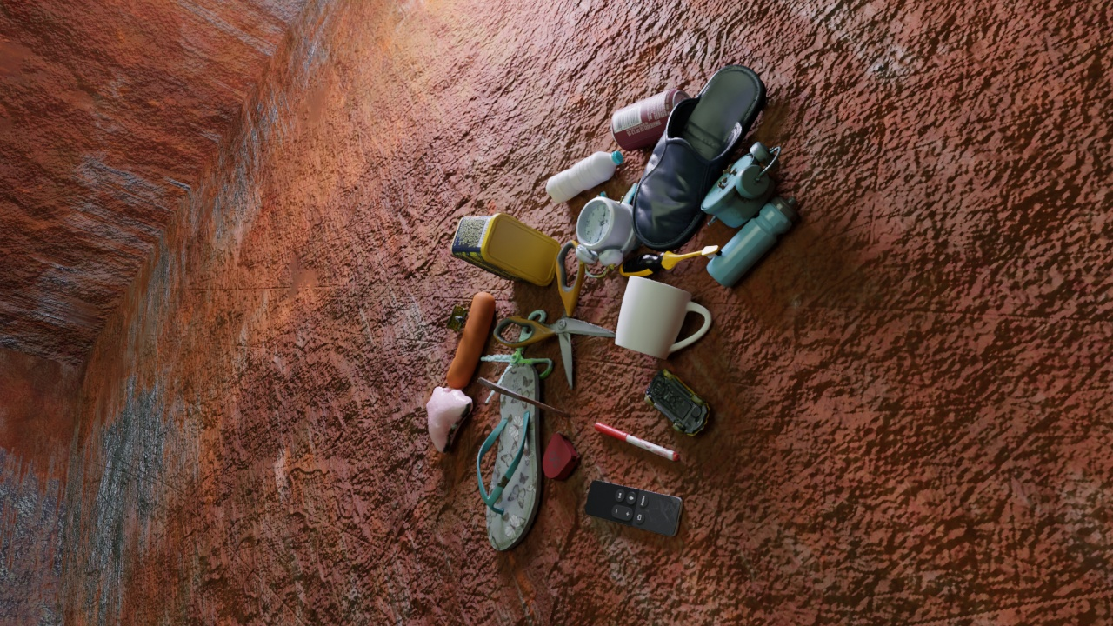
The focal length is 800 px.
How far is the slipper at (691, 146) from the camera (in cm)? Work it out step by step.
Opposite edges: (741, 65), (644, 245)
Actual span across the view ≈ 26.5 cm
Span in pixels = sqrt((741 - 644)^2 + (245 - 65)^2) = 204 px
Distance = focal length * actual span / span in pixels = 800 * 26.5 / 204 = 103.9 cm
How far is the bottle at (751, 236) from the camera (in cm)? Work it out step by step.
Opposite edges: (794, 199), (715, 280)
Actual span across the view ≈ 13.5 cm
Span in pixels = sqrt((794 - 715)^2 + (280 - 199)^2) = 113 px
Distance = focal length * actual span / span in pixels = 800 * 13.5 / 113 = 95.6 cm
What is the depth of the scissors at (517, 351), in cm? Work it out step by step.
Opposite edges: (544, 311), (484, 402)
Actual span across the view ≈ 16.7 cm
Span in pixels = sqrt((544 - 484)^2 + (402 - 311)^2) = 109 px
Distance = focal length * actual span / span in pixels = 800 * 16.7 / 109 = 122.6 cm
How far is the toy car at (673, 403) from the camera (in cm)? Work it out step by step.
Opposite edges: (651, 380), (704, 429)
Actual span across the view ≈ 8.6 cm
Span in pixels = sqrt((704 - 651)^2 + (429 - 380)^2) = 72 px
Distance = focal length * actual span / span in pixels = 800 * 8.6 / 72 = 95.6 cm
